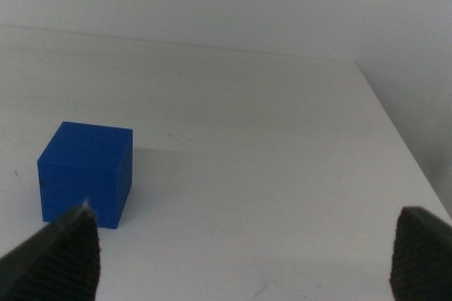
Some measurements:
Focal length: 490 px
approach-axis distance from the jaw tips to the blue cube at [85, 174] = 7.1 inches
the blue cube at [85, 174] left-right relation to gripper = left
